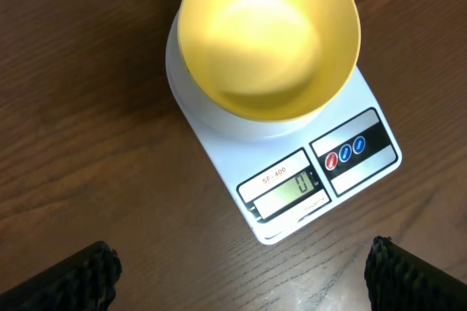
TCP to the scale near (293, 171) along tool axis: 145 millimeters
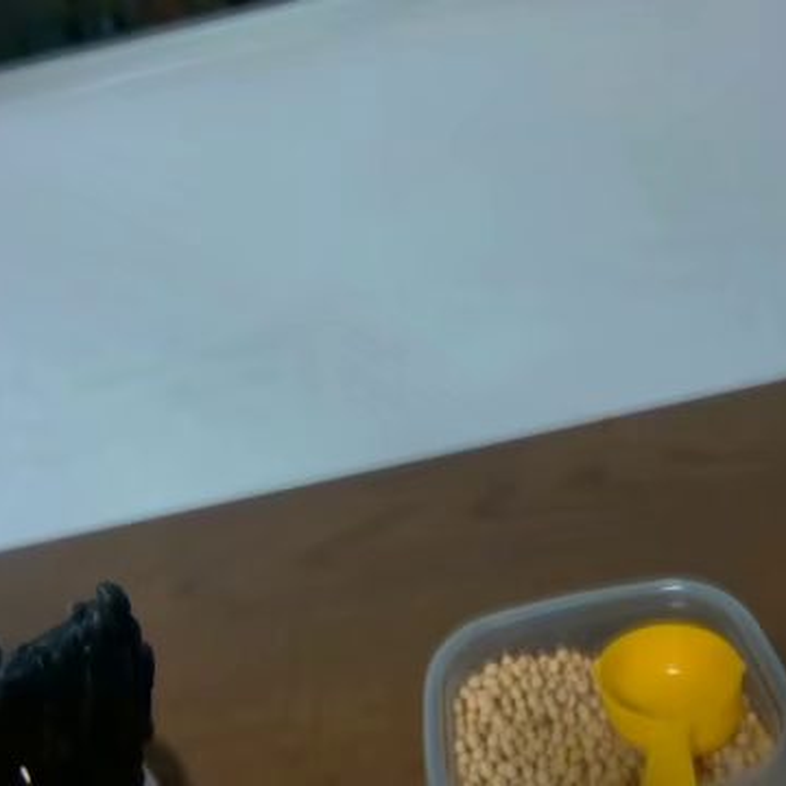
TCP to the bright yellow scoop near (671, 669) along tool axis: 172 millimeters
